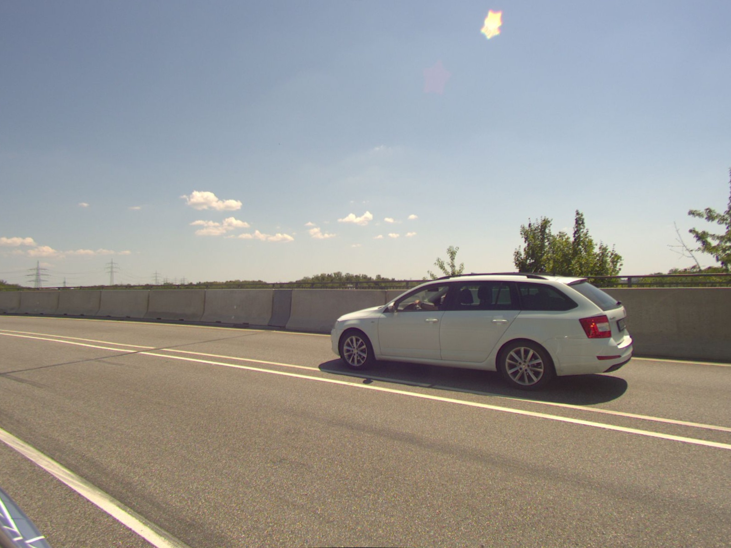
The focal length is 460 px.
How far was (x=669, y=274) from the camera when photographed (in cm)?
1034

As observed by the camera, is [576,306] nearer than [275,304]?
Yes

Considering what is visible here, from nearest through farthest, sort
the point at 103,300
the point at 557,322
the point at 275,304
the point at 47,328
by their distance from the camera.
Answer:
the point at 557,322, the point at 275,304, the point at 47,328, the point at 103,300

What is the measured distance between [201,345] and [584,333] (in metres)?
8.27

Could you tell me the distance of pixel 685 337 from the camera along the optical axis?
498 cm

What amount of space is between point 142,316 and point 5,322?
6.61 metres

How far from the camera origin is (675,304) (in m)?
5.02

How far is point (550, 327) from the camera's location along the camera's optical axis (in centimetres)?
554

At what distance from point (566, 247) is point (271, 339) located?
873 centimetres

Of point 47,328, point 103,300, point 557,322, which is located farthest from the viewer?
point 103,300

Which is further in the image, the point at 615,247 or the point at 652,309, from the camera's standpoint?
the point at 615,247

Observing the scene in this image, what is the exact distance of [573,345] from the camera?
212 inches

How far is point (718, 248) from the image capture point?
37.3 ft

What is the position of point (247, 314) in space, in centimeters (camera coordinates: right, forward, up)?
(-383, 1479, -129)

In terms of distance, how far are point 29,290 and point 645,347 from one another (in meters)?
33.1

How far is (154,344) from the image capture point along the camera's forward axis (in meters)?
10.8

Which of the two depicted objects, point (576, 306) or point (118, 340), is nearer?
point (576, 306)

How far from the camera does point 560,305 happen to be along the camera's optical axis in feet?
18.1

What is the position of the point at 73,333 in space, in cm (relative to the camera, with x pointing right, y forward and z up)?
(-901, 1398, -179)

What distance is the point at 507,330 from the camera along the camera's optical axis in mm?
5845

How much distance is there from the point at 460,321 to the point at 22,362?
856 centimetres

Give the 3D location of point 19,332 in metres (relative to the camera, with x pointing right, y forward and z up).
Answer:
(-11.35, 14.82, -1.86)

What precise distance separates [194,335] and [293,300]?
2.90 meters
